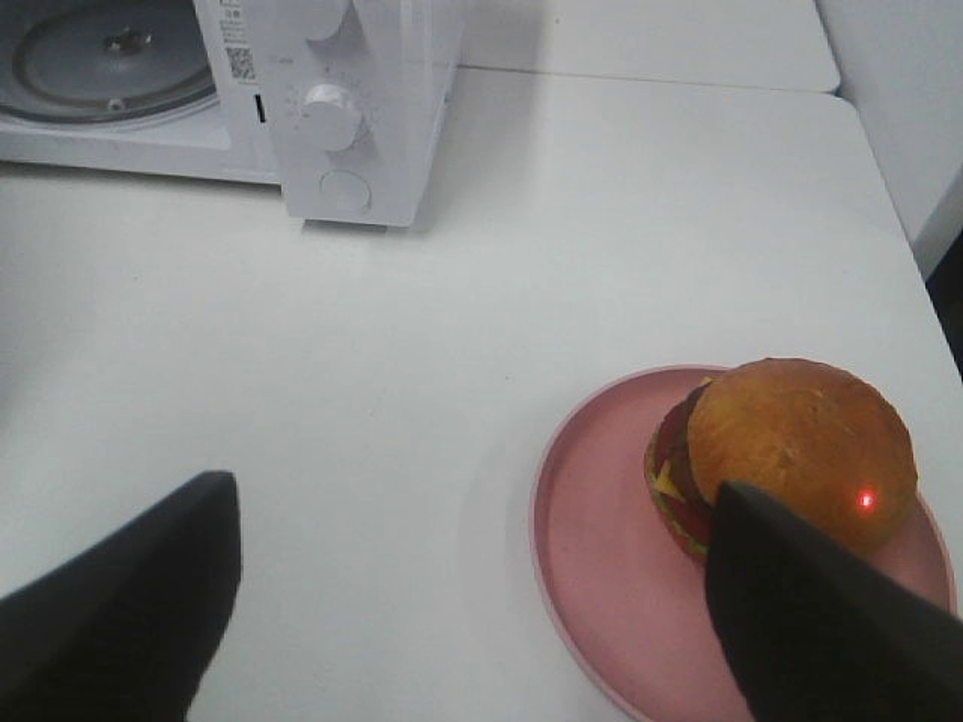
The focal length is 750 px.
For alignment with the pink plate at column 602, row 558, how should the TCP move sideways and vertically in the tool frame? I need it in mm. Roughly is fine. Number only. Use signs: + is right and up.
65, -169
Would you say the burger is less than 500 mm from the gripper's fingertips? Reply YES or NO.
YES.
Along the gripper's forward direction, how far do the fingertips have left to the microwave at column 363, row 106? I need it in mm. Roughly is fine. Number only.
388
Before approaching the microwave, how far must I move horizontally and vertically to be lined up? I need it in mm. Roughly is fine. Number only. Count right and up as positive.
-66, 37
